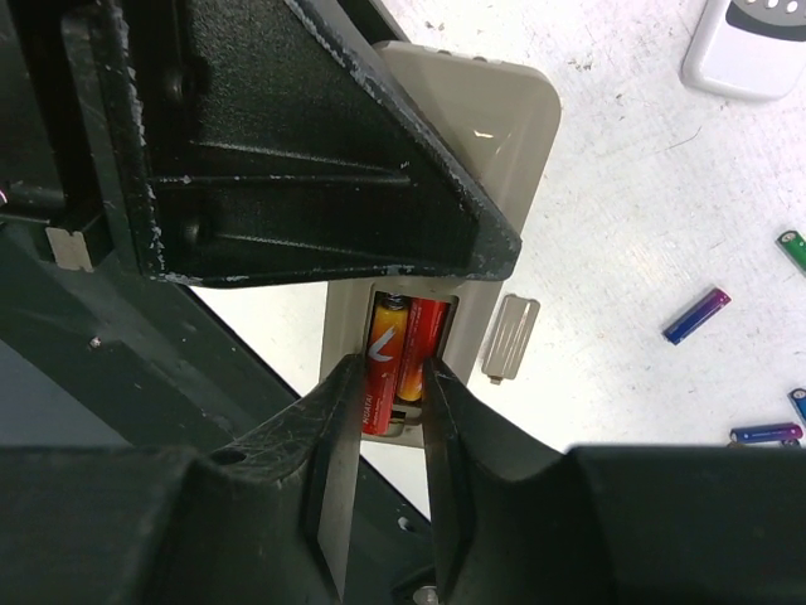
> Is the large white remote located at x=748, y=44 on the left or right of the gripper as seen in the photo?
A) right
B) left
A)
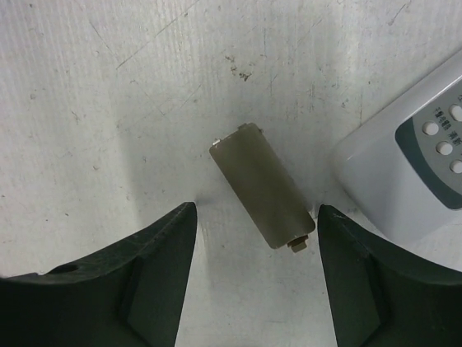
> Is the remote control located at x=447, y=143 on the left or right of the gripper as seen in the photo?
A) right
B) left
A)
